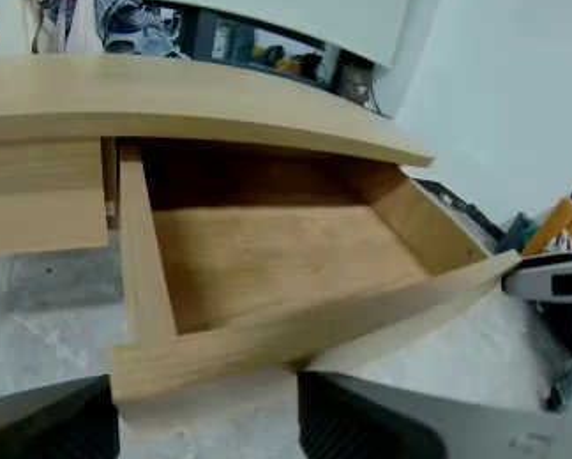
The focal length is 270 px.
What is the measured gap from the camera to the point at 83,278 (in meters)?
0.461

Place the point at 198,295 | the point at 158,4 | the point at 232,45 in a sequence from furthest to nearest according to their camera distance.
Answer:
1. the point at 232,45
2. the point at 158,4
3. the point at 198,295

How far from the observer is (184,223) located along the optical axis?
152 millimetres

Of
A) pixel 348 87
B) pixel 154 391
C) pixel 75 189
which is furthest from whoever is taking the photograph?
pixel 348 87

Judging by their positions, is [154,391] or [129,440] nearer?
[154,391]

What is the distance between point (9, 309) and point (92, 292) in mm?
184

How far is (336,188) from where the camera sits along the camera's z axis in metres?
0.293

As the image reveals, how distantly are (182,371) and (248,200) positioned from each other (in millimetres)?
145

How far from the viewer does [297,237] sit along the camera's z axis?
0.613 ft

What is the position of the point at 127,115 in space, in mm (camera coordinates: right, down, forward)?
(-93, -73, 136)

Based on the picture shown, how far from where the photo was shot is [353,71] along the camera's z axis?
1215 mm

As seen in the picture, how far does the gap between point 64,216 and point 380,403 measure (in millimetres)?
230

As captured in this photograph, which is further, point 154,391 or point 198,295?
point 198,295

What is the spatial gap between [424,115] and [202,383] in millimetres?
1671

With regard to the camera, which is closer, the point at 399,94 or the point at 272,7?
the point at 272,7

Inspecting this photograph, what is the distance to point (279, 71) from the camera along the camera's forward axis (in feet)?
3.920

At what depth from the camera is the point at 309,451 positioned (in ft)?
0.269

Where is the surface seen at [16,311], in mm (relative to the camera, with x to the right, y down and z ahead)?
(-515, 168, 332)

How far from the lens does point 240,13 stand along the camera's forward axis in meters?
0.820

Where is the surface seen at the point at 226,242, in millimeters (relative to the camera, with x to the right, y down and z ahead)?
(-35, 8, 155)

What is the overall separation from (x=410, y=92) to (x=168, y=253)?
145.3 centimetres

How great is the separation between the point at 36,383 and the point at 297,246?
1.594 ft

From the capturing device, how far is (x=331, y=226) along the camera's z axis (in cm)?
21.4
